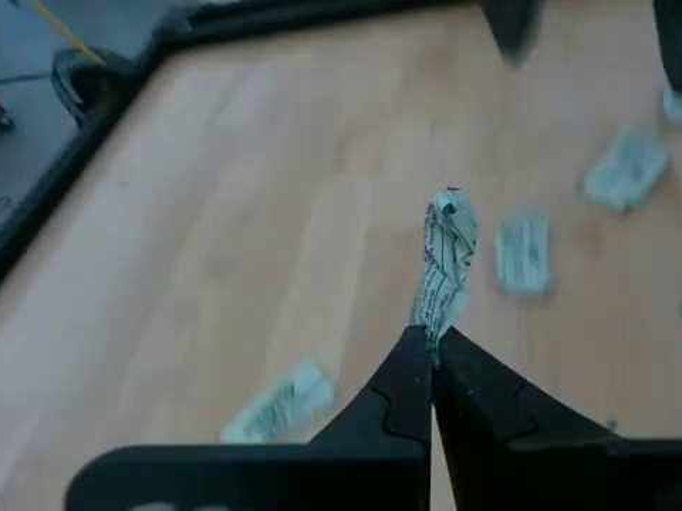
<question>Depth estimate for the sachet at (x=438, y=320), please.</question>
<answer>Roughly 4.2 inches</answer>
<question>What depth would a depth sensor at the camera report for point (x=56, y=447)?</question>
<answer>Roughly 11.1 inches</answer>
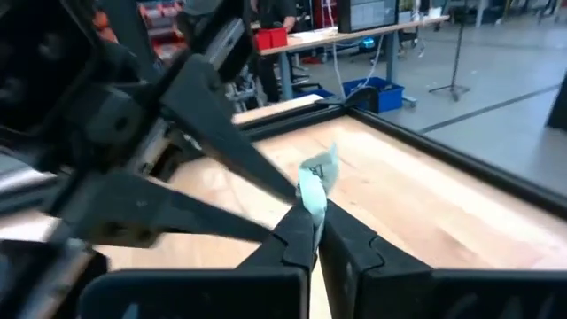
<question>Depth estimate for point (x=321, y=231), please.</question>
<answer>Roughly 3.5 inches</answer>
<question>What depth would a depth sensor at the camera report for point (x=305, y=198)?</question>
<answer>Roughly 4.0 inches</answer>
